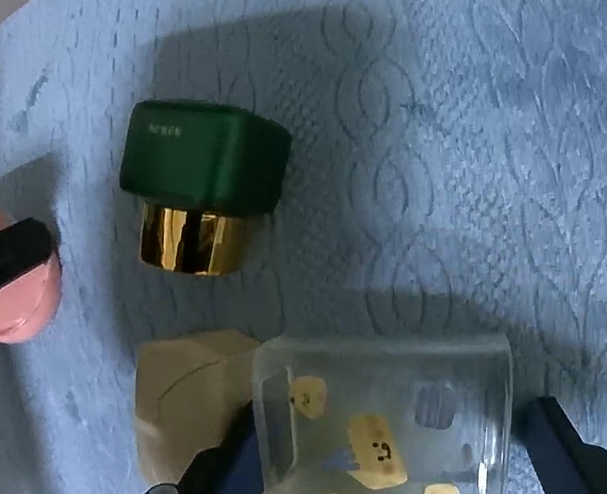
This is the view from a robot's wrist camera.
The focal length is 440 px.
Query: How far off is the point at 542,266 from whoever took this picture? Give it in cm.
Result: 10.0 centimetres
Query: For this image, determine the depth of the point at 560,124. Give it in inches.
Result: 3.9 inches
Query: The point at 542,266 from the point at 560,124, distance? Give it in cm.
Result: 4.0 centimetres
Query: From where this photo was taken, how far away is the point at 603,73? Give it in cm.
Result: 9.6 centimetres
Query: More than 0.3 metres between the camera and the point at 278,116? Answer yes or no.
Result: no
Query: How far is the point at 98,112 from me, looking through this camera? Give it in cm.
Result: 15.6 centimetres
